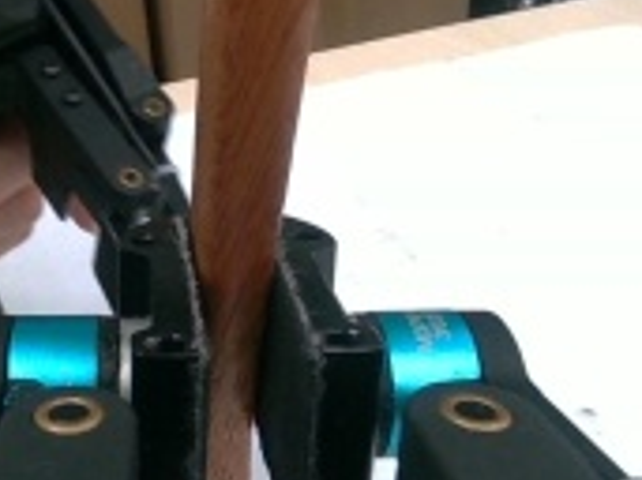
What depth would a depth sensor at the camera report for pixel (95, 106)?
190 mm

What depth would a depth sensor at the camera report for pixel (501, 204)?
427 mm

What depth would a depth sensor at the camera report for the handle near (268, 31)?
76 mm

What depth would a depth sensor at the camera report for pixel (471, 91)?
537 mm

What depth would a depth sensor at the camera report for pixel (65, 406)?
65 mm

